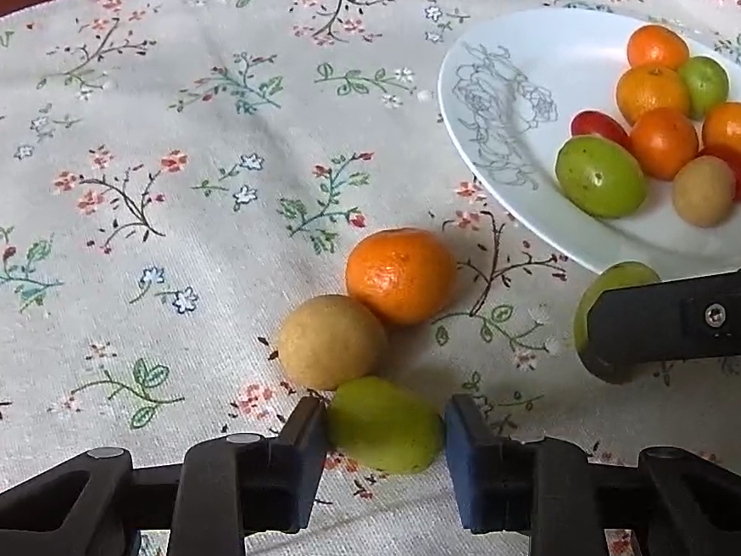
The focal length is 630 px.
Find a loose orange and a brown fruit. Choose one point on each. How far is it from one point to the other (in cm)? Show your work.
Loose orange: at (400, 276), depth ~ 18.0 cm
Brown fruit: at (332, 341), depth ~ 16.7 cm
Difference across the image ~ 2.5 cm
Depth difference = 18.0 - 16.7 = 1.3 cm
Straight-line distance = sqrt(difference across the image**2 + depth difference**2) = sqrt(2.5**2 + 1.3**2) = 2.8 cm
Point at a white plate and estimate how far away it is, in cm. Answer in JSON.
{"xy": [500, 98], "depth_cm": 26.5}
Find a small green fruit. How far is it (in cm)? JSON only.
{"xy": [386, 424], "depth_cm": 15.0}
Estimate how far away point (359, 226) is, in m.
0.22
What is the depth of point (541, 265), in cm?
22.0
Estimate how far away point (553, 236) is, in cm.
20.8
